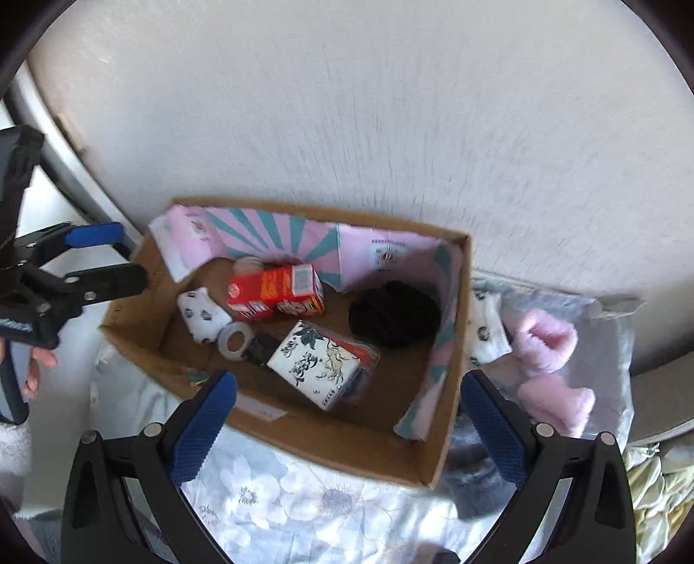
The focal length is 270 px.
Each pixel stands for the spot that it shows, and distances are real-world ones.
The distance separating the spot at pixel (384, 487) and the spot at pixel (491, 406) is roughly 0.175 meters.
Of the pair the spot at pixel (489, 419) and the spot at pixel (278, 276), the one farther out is the spot at pixel (278, 276).
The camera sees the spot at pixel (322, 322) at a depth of 0.258 meters.
